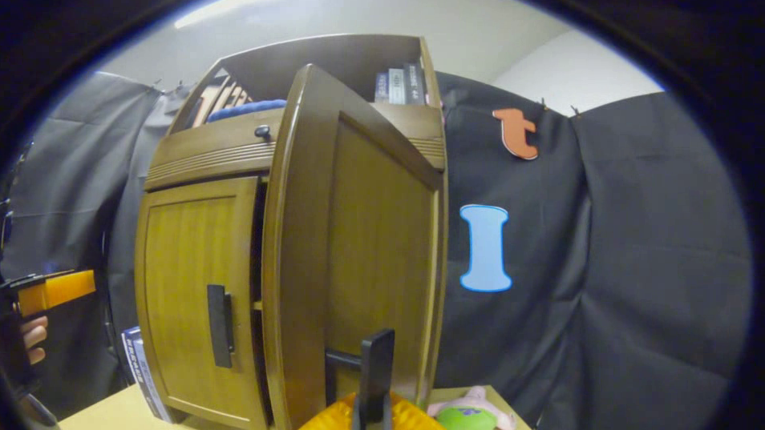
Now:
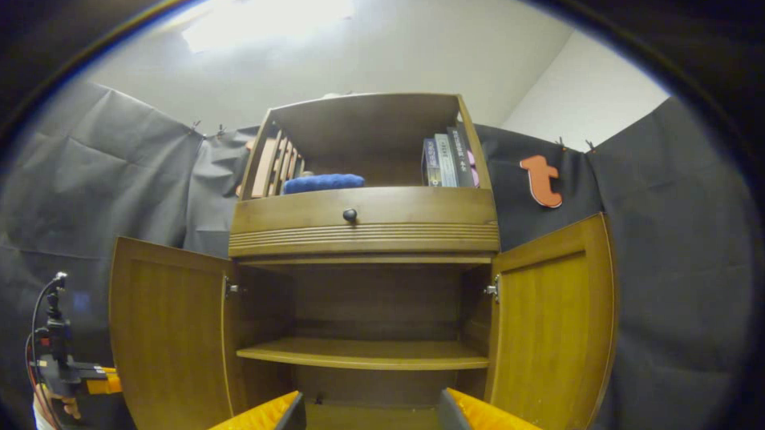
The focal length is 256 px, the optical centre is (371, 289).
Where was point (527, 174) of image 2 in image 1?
[499, 124]
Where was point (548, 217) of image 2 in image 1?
[519, 167]
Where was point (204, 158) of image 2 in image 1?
[157, 111]
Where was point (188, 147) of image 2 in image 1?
[143, 103]
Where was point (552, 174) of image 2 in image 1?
[529, 127]
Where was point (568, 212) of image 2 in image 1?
[544, 166]
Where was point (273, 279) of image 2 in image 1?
hidden
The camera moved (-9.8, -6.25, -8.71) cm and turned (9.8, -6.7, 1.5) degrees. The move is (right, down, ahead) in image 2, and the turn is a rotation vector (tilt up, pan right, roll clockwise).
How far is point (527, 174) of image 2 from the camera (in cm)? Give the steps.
Same point in image 1: (499, 124)
Lens distortion: too large to triangulate
Depth by eye ≈ 85.1 cm
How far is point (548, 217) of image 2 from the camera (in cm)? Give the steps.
Same point in image 1: (519, 167)
Lens distortion: too large to triangulate
Depth by eye ≈ 82.9 cm
